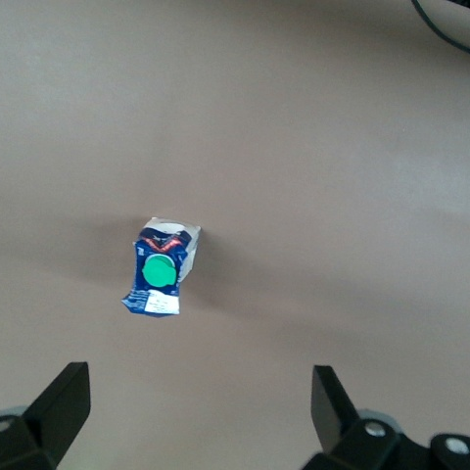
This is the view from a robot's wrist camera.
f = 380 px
How long is a straight line from the fingertips to the green cap @ x=159, y=271?
Close to 9.7 in.

